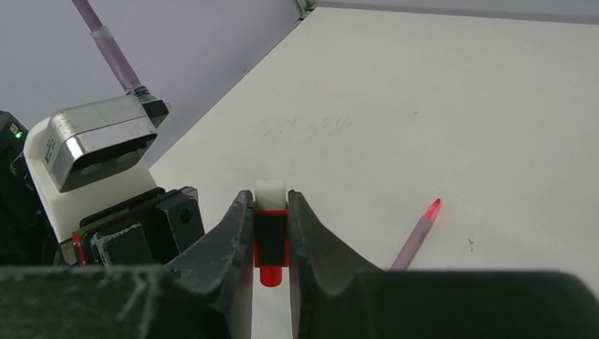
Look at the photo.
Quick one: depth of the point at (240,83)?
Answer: It's about 691 mm away.
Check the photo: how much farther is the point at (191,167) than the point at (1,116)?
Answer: The gap is 377 mm.
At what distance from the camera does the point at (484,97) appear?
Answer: Estimated at 438 mm.
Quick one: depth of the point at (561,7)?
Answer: It's 459 mm away.
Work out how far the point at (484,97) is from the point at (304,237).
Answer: ~406 mm
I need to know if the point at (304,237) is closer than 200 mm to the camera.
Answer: yes
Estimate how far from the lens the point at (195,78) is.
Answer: About 742 mm from the camera.
